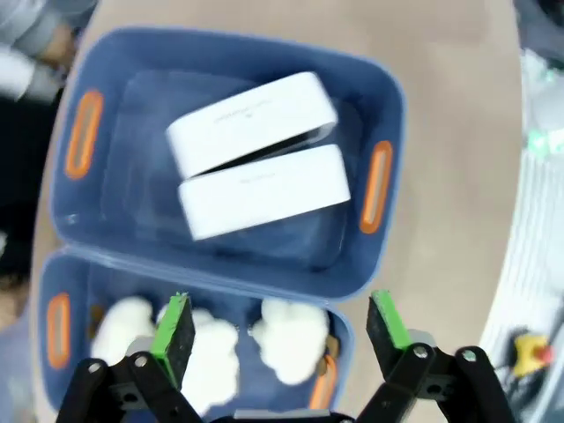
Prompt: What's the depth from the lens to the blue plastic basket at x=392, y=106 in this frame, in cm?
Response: approximately 25.2 cm

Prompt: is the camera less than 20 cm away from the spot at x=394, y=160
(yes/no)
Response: no

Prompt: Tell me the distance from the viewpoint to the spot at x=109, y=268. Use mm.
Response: approximately 308 mm

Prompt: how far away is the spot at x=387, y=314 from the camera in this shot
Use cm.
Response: approximately 12.5 cm

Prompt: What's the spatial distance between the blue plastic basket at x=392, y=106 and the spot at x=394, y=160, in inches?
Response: approximately 2.0 in

